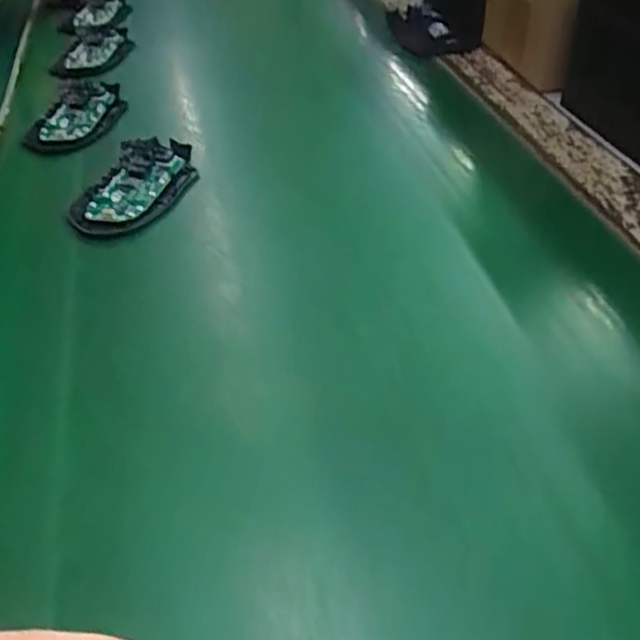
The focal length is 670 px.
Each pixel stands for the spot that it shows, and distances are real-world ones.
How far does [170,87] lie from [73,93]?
0.972 metres

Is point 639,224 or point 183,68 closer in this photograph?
point 639,224

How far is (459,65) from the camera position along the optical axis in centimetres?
70.2

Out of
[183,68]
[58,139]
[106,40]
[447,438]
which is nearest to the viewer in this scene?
[58,139]

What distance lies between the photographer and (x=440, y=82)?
0.716 m

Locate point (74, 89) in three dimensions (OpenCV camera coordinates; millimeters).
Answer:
(-247, -232, 671)

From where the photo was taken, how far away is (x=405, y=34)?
84.1 cm

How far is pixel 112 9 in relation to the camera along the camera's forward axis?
3.295 ft

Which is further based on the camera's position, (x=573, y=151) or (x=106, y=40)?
(x=106, y=40)

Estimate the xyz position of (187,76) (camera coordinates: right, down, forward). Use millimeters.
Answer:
(-305, -561, 1532)

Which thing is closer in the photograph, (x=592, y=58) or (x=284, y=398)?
(x=592, y=58)

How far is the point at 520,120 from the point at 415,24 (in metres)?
0.334

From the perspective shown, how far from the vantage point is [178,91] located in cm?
155.9

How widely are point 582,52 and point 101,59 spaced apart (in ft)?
1.766

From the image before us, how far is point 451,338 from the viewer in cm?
131.5

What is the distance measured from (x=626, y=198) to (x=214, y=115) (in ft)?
3.921

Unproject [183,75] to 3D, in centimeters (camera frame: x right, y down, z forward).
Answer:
(-31.4, -56.5, 153.7)

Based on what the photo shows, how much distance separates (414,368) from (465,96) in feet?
2.999

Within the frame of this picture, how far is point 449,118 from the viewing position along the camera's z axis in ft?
2.308

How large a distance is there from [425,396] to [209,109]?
802 millimetres

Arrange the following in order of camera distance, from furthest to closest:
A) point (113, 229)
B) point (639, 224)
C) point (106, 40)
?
point (106, 40) > point (113, 229) > point (639, 224)

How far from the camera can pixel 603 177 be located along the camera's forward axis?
1.577 feet

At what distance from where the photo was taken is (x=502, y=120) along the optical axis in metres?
0.588
